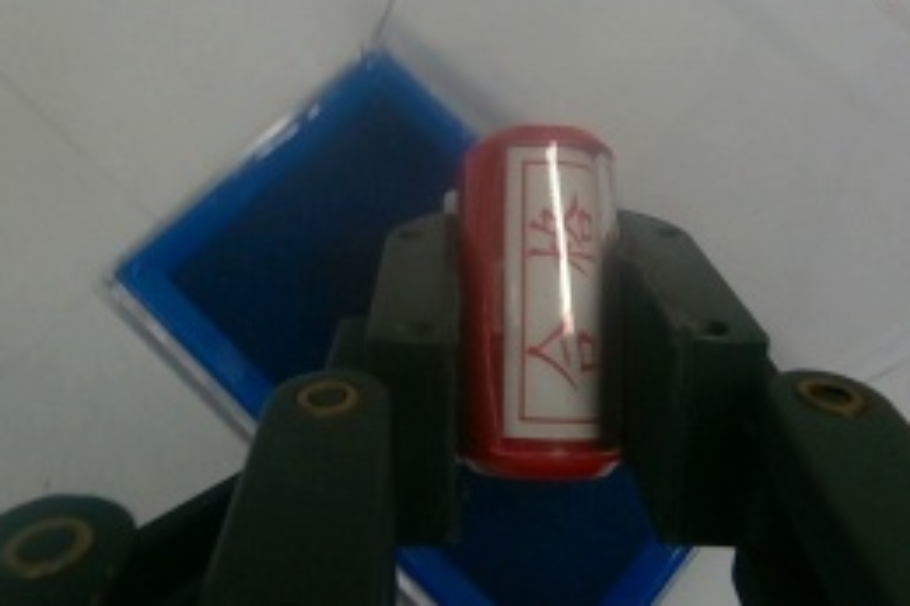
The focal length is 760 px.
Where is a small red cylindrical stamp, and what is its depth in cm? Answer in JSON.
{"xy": [540, 432], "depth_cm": 9.1}
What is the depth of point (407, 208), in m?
0.18
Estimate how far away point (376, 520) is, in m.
0.06
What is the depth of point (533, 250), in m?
0.10
